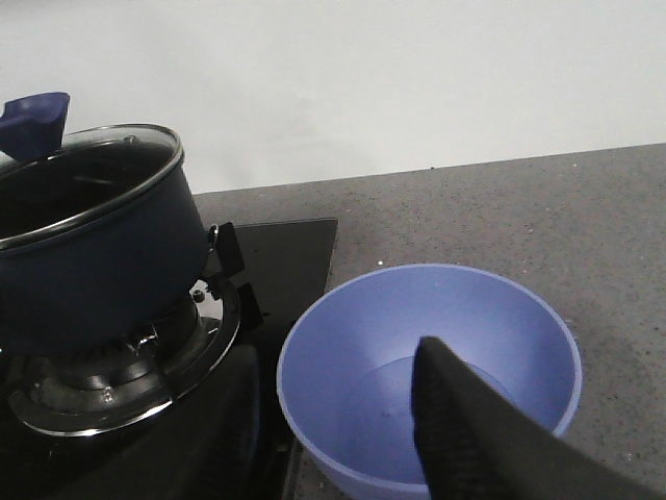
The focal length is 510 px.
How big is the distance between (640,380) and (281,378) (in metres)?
0.22

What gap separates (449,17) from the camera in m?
0.52

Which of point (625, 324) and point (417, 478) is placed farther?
point (625, 324)

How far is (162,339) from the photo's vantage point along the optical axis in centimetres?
36.8

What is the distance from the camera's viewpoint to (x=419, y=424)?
0.11 m

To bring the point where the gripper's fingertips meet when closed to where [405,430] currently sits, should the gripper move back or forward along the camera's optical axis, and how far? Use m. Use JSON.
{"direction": "forward", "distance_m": 0.185}

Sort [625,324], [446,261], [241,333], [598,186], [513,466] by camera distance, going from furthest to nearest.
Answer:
1. [598,186]
2. [446,261]
3. [241,333]
4. [625,324]
5. [513,466]

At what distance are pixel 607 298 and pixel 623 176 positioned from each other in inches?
7.65

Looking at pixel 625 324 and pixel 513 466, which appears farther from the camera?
pixel 625 324

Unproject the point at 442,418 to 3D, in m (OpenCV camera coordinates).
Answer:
(0.019, 0.032, 0.092)

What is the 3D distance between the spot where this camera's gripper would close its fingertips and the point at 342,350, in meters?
0.21

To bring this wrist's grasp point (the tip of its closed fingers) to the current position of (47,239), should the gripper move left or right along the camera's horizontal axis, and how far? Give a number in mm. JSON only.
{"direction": "left", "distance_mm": 156}

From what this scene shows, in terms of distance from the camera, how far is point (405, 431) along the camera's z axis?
30.2 centimetres

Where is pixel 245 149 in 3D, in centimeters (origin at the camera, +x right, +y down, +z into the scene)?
(-11.0, -10.7, 60.9)

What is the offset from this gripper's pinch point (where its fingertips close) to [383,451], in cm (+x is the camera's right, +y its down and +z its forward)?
(2.6, 8.9, 17.5)

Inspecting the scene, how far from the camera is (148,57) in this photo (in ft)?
1.82

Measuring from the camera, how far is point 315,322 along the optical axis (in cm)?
30.7

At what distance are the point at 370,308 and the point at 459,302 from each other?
0.06 m

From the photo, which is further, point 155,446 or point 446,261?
point 446,261

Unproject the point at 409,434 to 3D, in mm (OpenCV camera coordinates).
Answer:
(42, 114, 299)

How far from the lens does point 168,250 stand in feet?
1.08

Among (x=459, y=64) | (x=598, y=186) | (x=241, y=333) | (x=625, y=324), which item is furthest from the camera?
(x=459, y=64)

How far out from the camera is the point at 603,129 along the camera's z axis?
582 mm

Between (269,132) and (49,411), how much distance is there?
36.2 centimetres

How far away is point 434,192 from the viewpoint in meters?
0.55

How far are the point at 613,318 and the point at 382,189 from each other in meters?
0.28
